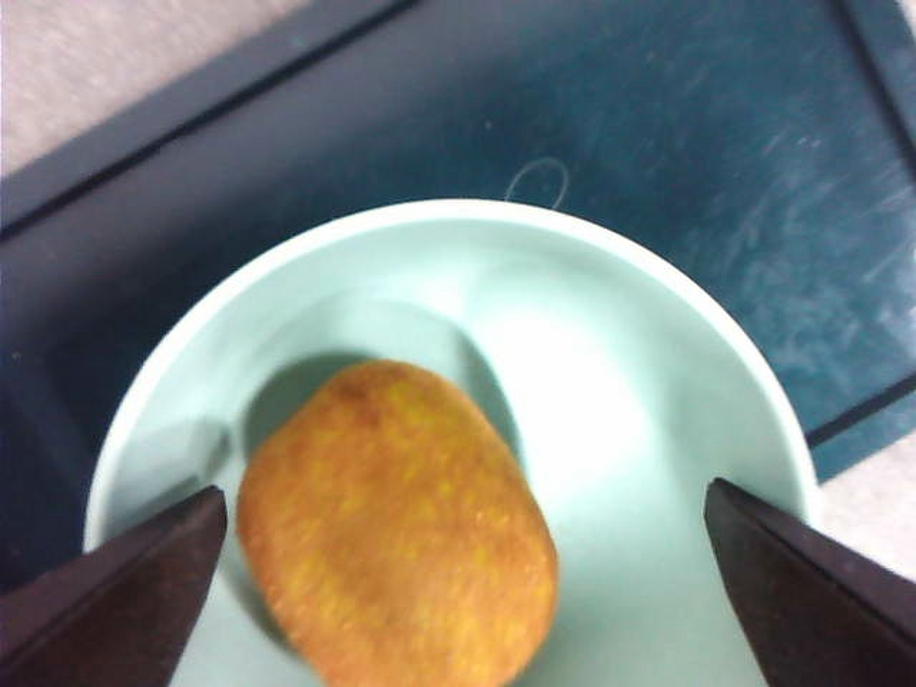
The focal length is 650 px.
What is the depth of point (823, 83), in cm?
16.3
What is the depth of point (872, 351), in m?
0.168
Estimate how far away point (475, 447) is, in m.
0.130
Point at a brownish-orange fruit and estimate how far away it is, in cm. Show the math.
Pixel: (402, 554)
Edge pixels: (268, 604), (523, 477)
Size in pixels = √((523 − 268)² + (604 − 477)²) = 285 px
Real size ≈ 5.4 cm
Distance from the camera = focal length × real size ÷ size in pixels = 650 × 5.4 ÷ 285 = 12.3 cm
